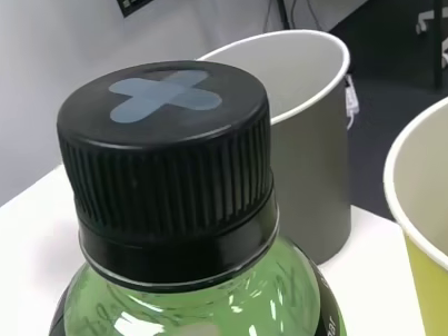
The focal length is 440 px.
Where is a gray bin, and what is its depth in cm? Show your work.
Position in the image: (305, 82)
Endpoints: (265, 34), (350, 218)
Size in the image = √((350 - 265)² + (218 - 34)²) = 203 px
Actual size ≈ 24.5 cm
Distance from the camera = focal length × actual size / size in the image = 440 × 24.5 / 203 = 53.1 cm
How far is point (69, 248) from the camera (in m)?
0.732
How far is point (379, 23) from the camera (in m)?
2.603
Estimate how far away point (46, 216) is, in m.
0.833
